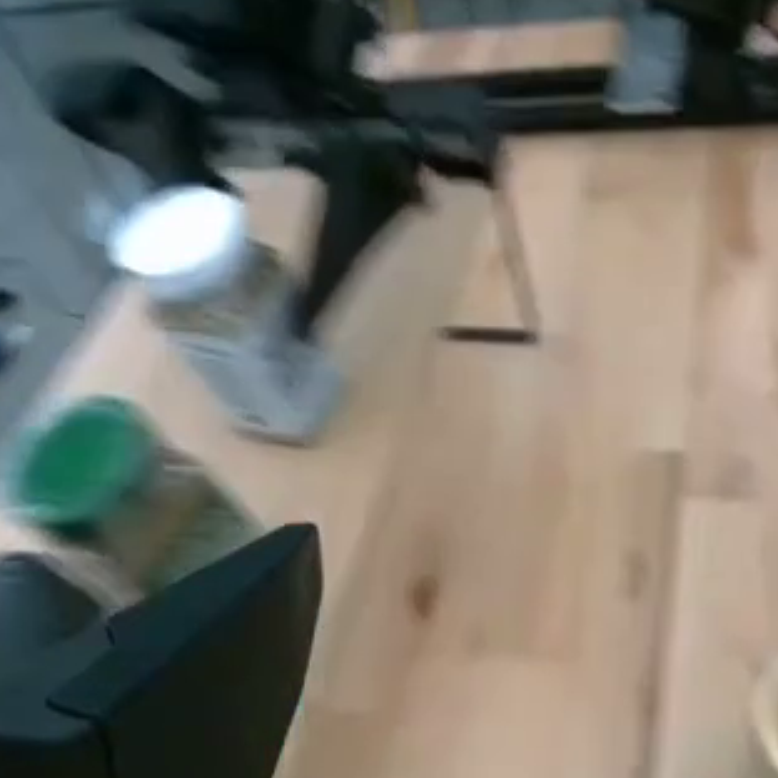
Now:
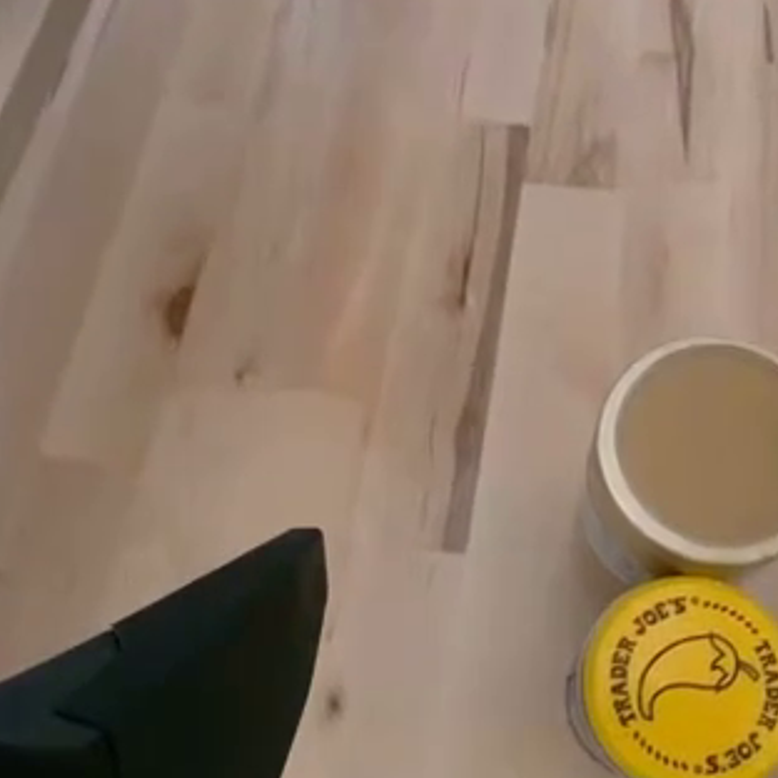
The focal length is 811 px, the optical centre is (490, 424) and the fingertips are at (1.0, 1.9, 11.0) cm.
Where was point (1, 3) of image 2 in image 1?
[367, 429]
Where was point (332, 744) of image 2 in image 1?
out of view
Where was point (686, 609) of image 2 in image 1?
out of view
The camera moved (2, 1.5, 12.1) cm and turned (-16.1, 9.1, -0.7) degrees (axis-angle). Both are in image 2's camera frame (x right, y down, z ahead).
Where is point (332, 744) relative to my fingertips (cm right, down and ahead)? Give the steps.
Match in image 1: out of view, so can't triangulate
Estimated depth ≈ 28.0 cm
Right of the camera = (x - centre x) · depth / focal length = (332 - 490) · 28.0 / 811 = -5.5 cm
Down from the camera = (y - centre y) · depth / focal length = (744 - 424) · 28.0 / 811 = 11.0 cm
Offset = (right, down, depth) - fingertips = (-5.5, 11.0, 28.0) - (1.0, 1.9, 11.0) = (-6.5, 9.1, 17.0) cm
Between the fingers? no
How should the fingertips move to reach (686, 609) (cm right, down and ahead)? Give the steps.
Match in image 1: out of view, so can't triangulate
Estimated depth ≈ 18.5 cm
Right of the camera = (x - centre x) · depth / focal length = (686 - 490) · 18.5 / 811 = 4.5 cm
Down from the camera = (y - centre y) · depth / focal length = (609 - 424) · 18.5 / 811 = 4.2 cm
Offset = (right, down, depth) - fingertips = (4.5, 4.2, 18.5) - (1.0, 1.9, 11.0) = (3.5, 2.3, 7.5) cm
Between the fingers? no
